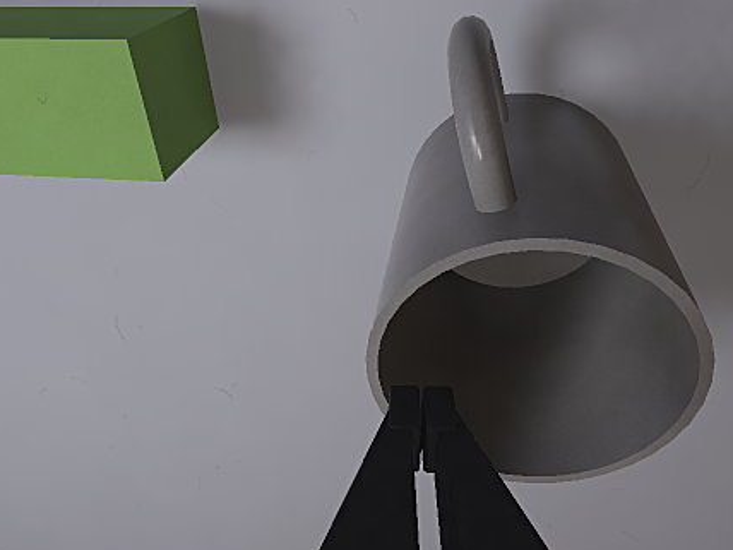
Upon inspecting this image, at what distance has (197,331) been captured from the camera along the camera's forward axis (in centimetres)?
28.9

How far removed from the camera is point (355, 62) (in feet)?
0.652

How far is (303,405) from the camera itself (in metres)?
0.308

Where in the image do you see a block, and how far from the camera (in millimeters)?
[24, 89], 174 millimeters

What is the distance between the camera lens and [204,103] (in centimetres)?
20.8

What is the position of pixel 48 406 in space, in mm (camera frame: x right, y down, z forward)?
(-190, 79, 347)

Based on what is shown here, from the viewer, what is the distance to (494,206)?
130mm

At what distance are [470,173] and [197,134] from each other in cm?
11.7

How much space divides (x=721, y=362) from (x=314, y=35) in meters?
0.216

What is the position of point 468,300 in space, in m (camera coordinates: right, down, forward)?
(0.040, 0.010, 0.226)

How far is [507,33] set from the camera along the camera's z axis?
185 millimetres

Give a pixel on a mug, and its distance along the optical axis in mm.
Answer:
(536, 319), 217 mm

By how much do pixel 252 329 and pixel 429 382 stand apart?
126 mm

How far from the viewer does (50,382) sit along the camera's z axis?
33.3cm

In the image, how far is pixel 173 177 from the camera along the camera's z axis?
23.8cm
